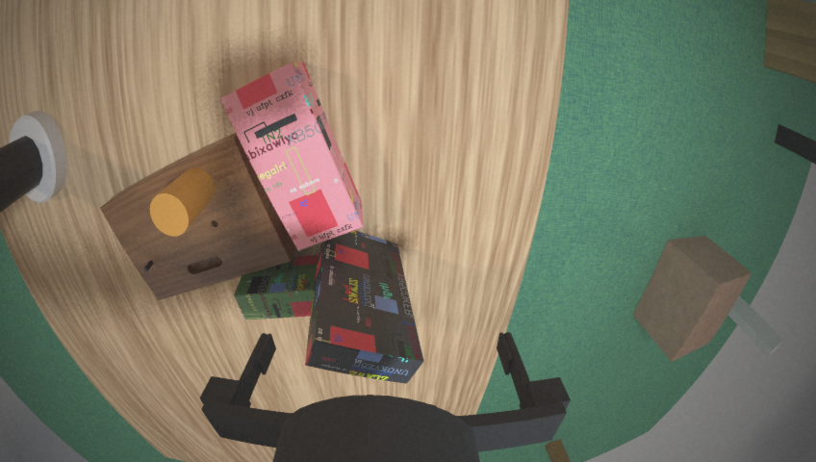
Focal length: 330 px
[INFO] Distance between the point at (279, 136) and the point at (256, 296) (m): 0.122
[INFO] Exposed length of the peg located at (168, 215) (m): 0.044
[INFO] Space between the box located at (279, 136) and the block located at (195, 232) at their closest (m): 0.007
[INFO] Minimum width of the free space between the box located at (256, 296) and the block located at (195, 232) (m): 0.005
